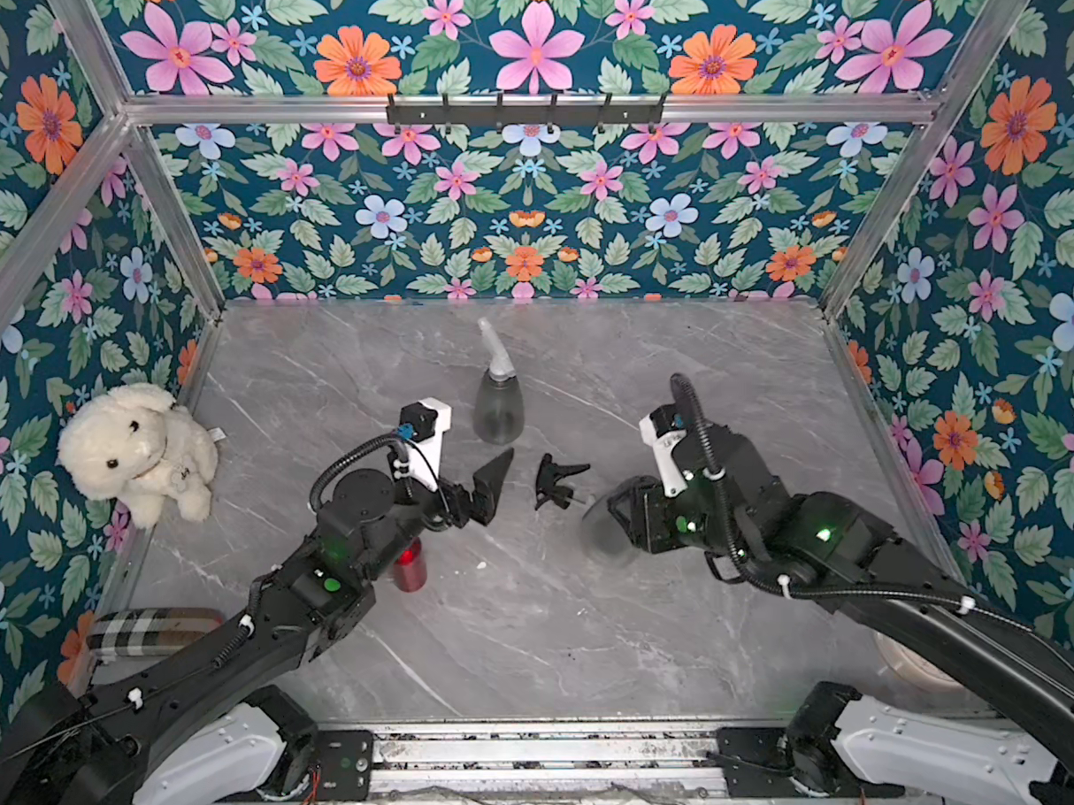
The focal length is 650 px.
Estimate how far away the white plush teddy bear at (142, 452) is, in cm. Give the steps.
True span ≈ 21.6 cm
Opposite edges: (74, 408), (210, 495)
Span in pixels = √((210 - 74)² + (495 - 408)²) = 161 px
Distance = focal length · true span / span in pixels = 650 · 21.6 / 161 = 87.2 cm
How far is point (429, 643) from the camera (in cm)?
85.1
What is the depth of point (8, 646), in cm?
76.3
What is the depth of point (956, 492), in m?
0.961
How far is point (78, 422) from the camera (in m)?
0.828
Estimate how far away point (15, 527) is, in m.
0.776
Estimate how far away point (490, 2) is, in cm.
84.7
